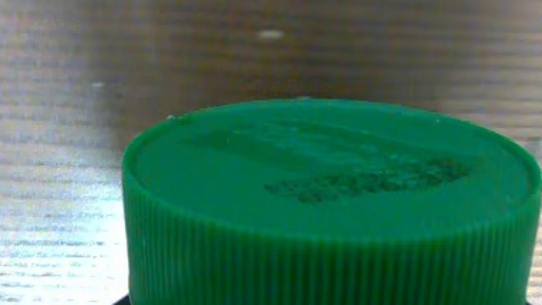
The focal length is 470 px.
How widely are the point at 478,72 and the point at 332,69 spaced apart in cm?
3.8

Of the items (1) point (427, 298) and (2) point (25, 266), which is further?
(2) point (25, 266)

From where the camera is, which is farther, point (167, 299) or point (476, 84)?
point (476, 84)

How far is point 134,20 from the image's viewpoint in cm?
11.2

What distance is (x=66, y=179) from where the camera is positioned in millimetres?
123

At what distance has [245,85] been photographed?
0.384 feet

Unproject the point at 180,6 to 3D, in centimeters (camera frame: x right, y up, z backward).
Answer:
(-2.1, 3.4, -11.1)

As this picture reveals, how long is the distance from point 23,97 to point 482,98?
0.377ft

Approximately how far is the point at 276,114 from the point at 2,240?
81mm

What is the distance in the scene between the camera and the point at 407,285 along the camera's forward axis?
0.060 meters

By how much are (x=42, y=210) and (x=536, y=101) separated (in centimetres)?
13.3

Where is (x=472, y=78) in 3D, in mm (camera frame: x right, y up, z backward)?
(52, 19, -117)

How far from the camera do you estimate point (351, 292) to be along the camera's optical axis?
5.9cm

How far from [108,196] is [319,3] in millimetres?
73

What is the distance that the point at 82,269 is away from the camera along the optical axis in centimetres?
13.1

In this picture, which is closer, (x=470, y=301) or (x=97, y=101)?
(x=470, y=301)

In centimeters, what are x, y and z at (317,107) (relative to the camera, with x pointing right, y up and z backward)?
(1.1, 1.1, -11.2)

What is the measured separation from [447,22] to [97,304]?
0.121m

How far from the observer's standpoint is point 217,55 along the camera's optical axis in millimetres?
115

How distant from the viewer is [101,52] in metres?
0.114

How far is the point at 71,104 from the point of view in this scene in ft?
0.386
